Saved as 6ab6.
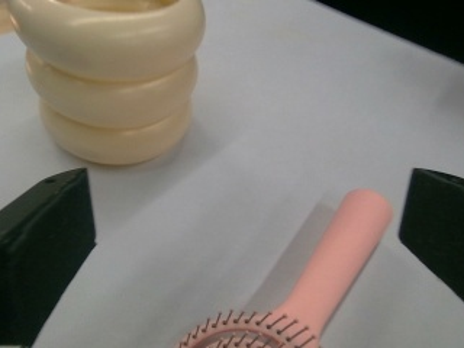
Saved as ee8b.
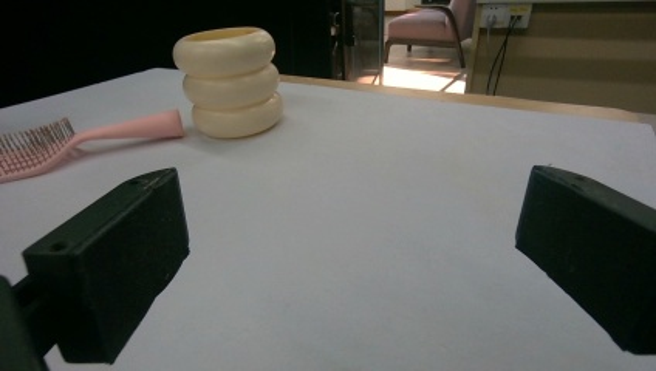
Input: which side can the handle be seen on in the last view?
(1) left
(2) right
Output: (1)
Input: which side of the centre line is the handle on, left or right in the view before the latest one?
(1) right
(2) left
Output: (1)
